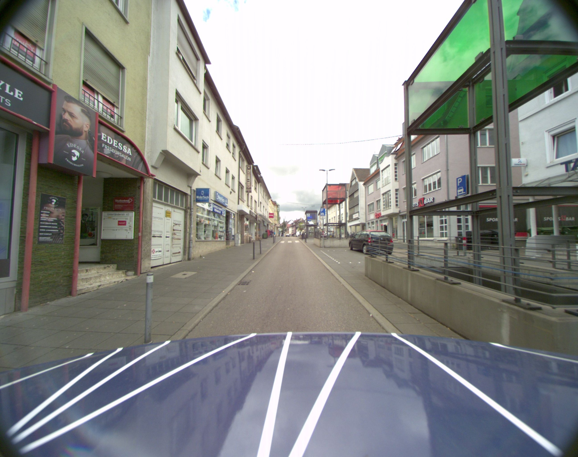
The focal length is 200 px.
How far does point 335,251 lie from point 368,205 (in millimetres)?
21533

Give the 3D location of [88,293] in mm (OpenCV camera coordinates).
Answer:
(-4718, 1457, 4747)

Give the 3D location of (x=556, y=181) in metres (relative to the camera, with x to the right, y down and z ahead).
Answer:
(12.30, -2.26, 9.37)

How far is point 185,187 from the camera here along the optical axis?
29.4ft

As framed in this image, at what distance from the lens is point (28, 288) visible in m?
3.67

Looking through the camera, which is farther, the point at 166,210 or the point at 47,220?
the point at 166,210

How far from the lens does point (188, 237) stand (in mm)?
9247

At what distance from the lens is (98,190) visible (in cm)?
635

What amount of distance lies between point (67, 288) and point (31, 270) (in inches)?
27.5

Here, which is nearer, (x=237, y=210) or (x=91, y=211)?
(x=91, y=211)

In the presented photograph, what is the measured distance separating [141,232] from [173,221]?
6.59 feet

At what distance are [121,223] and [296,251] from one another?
10.5 metres

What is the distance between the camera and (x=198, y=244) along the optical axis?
1030 cm

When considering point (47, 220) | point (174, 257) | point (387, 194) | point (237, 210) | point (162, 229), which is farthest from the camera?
point (387, 194)

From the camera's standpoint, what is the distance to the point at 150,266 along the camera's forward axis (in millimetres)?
7026

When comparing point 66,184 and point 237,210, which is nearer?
point 66,184

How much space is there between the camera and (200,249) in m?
10.5

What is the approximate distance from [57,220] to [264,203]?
3245cm

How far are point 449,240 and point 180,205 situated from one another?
18.8 metres

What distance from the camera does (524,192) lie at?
10.2m

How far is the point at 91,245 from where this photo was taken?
6261mm

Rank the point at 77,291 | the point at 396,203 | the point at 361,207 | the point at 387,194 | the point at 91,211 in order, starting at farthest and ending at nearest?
the point at 361,207
the point at 387,194
the point at 396,203
the point at 91,211
the point at 77,291

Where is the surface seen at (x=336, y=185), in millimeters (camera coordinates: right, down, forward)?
(4087, -4060, 18054)
